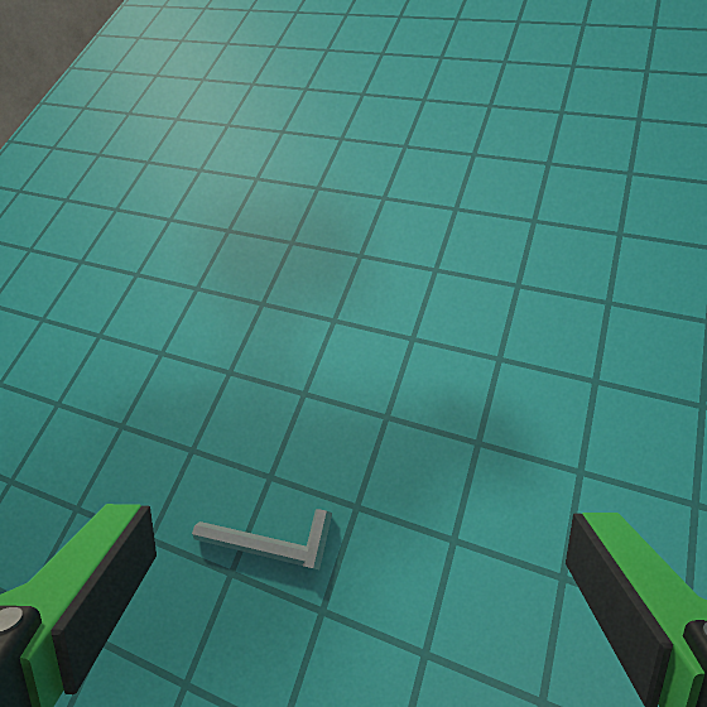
Input: How far away does pixel (27, 263) sit from the point where this was shot?
Output: That's 27.9 centimeters.
Input: Which of pixel (404, 438) and pixel (361, 291) is at the greater distance from the camera?
Output: Pixel (361, 291), by depth.
Input: how about pixel (481, 62), is it farther than 62 centimeters from the camera
Return a boolean.
Output: false
Input: camera distance: pixel (176, 96) less than pixel (513, 402)? Return a boolean.
Output: false
Input: Quick one: depth of pixel (548, 421)?
Output: 19.4 centimeters or so.
